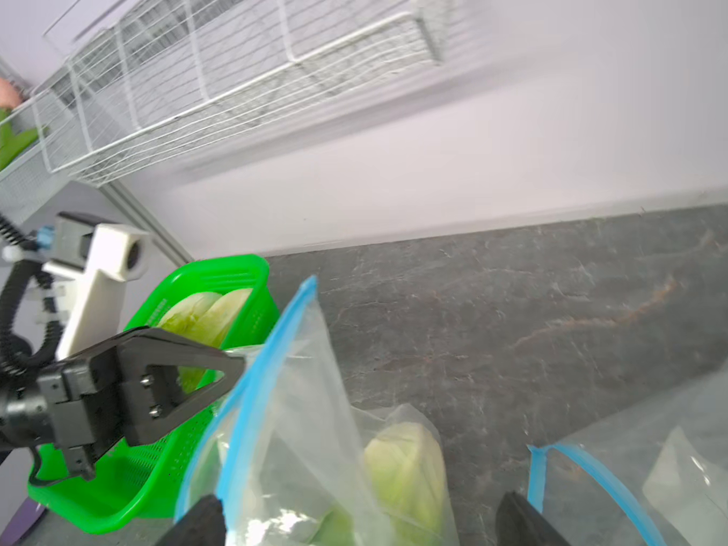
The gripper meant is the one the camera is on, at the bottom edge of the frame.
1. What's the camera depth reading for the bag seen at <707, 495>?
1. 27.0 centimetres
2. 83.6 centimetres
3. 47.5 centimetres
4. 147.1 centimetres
1. 27.0 centimetres
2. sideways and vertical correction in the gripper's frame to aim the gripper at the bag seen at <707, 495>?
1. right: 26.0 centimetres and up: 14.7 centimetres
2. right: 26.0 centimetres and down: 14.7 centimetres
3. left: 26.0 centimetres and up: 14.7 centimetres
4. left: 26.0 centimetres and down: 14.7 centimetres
2. right: 26.0 centimetres and down: 14.7 centimetres
